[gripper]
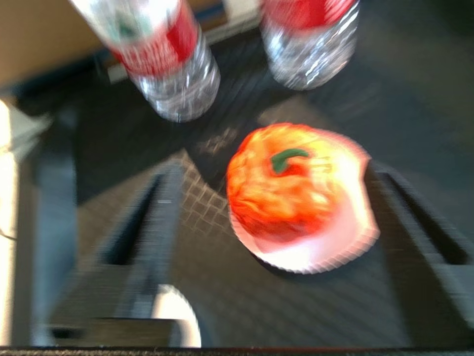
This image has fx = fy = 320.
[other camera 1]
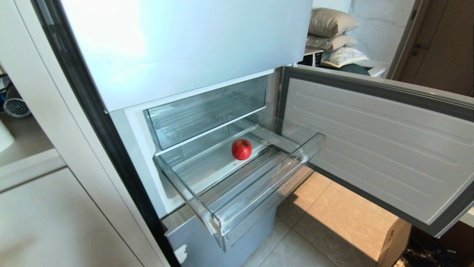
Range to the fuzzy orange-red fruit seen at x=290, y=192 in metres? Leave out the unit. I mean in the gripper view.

0.177

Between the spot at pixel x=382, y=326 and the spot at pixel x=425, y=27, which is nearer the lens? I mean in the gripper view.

spot at pixel x=382, y=326

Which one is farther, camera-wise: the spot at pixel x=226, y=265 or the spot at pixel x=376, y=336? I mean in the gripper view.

spot at pixel x=226, y=265

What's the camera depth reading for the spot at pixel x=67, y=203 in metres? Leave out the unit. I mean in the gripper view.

0.289

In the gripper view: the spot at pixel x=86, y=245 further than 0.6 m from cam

no

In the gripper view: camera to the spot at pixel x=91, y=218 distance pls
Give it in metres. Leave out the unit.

0.282

